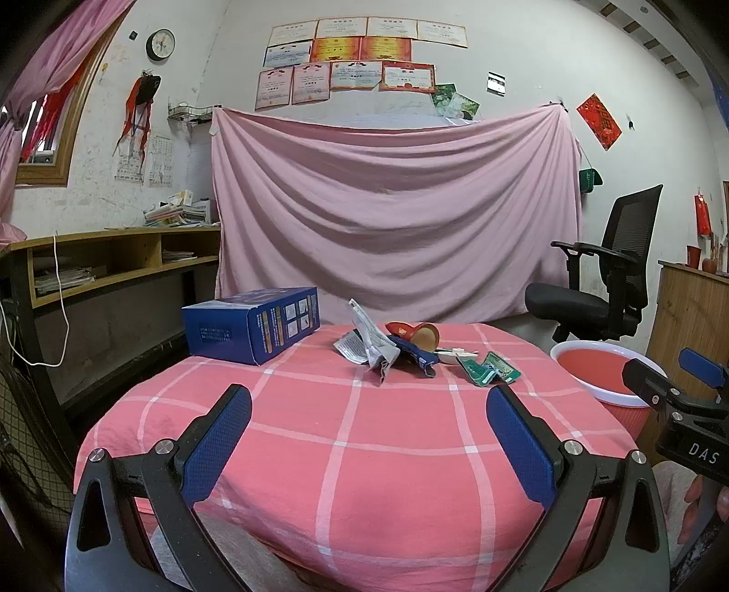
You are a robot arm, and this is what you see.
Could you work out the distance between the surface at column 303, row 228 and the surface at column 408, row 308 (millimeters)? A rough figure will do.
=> 591
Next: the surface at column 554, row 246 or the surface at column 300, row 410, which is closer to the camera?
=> surface at column 300, row 410
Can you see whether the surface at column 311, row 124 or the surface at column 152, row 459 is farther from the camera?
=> surface at column 311, row 124
